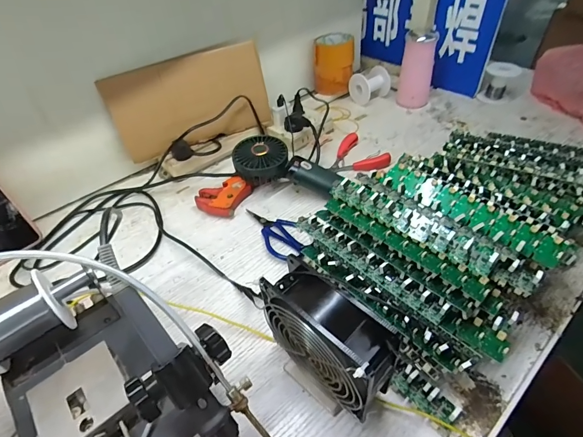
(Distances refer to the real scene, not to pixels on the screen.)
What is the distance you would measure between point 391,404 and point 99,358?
0.879 feet

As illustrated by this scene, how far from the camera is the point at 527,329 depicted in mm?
382

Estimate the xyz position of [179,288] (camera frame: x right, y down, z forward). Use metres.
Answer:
(-0.146, 0.091, 0.458)

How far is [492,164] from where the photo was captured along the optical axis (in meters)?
0.480

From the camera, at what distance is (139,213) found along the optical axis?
0.566 metres

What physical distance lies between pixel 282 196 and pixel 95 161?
0.329m

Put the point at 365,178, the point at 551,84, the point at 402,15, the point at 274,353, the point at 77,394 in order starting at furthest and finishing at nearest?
the point at 402,15, the point at 551,84, the point at 365,178, the point at 274,353, the point at 77,394

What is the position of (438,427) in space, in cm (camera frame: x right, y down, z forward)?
(13.4, 19.1, 32.1)

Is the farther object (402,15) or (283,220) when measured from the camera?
(402,15)

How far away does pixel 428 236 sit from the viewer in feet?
1.229

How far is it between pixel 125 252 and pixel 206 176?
0.585 ft

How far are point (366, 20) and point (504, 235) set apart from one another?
66.3cm

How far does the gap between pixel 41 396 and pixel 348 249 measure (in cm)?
30.7

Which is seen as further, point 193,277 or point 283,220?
point 283,220

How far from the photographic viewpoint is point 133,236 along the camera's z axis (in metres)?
0.534

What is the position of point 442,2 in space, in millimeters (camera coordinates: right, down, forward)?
(290, -416, 674)

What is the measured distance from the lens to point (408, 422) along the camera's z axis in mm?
327

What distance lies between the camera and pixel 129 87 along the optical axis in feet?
1.813

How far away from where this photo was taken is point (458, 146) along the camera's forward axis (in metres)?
0.533

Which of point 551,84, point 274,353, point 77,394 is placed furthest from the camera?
point 551,84

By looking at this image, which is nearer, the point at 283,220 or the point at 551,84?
the point at 283,220

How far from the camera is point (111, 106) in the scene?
551 millimetres

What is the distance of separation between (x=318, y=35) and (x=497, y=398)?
27.62 inches
